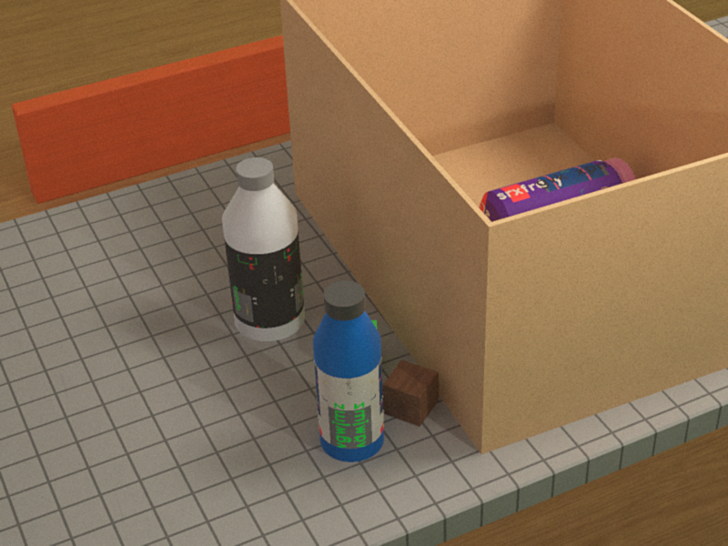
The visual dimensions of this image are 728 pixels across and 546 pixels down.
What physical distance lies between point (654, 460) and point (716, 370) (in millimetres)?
1071

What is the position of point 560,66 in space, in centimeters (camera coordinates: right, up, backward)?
(20.3, 21.3, -134.2)

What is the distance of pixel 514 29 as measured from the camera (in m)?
1.297

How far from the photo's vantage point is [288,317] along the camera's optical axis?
3.675 ft

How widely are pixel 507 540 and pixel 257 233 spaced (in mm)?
1076

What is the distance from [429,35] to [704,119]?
284mm

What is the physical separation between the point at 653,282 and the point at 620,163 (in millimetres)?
260

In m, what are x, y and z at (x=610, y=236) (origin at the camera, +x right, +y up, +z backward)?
(0.177, 0.026, -0.933)

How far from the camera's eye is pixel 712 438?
214.6cm

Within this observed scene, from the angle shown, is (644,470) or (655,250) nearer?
(655,250)

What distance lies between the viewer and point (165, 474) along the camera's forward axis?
100.8cm

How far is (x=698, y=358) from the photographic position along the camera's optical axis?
41.71 inches

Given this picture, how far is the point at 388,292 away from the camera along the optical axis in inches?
44.01

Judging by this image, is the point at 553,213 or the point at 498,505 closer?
the point at 553,213

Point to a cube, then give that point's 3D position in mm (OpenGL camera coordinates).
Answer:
(410, 392), at (37, -94, -1023)

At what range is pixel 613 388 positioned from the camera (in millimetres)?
1035

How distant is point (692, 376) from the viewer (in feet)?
3.509

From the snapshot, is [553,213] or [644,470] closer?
[553,213]
